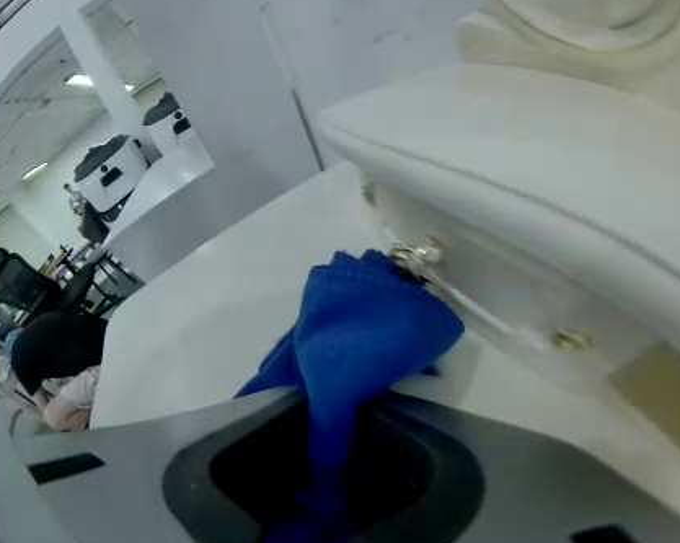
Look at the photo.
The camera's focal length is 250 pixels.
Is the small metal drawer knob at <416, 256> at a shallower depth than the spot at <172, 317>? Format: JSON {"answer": true}
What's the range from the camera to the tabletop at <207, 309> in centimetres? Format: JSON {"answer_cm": 19.4}
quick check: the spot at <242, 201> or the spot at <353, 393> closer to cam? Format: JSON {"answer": "spot at <353, 393>"}
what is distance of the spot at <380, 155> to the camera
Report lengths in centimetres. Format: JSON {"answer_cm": 8.3}
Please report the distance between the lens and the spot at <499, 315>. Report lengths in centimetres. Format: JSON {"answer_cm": 9.0}
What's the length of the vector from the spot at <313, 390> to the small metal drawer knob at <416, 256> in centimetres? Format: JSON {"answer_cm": 7.2}
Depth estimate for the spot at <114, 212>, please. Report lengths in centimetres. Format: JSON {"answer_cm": 144.5}
